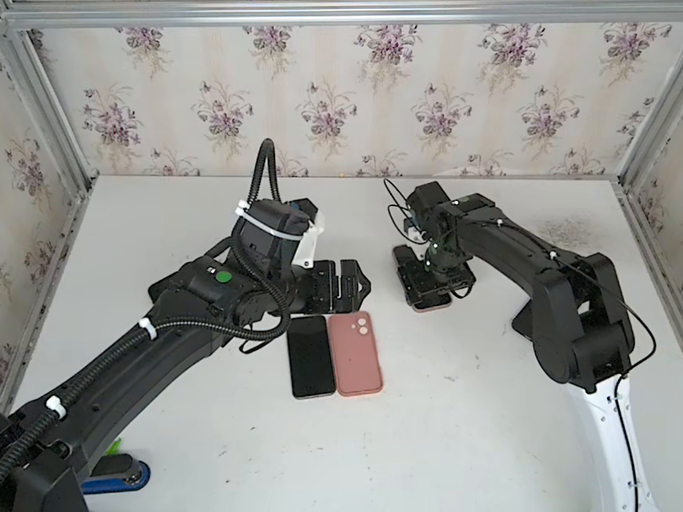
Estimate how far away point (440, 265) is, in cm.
89.9
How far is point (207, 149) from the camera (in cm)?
122.5
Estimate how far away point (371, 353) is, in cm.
96.9
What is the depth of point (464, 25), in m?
1.062
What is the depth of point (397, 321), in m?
1.014
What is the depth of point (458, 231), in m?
0.787
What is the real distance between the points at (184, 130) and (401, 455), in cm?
76.3
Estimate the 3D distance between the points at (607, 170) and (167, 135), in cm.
96.3
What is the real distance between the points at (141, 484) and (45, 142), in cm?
68.5
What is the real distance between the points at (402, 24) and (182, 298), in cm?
73.0
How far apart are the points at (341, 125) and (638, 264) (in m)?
0.645
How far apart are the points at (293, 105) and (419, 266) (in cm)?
43.8
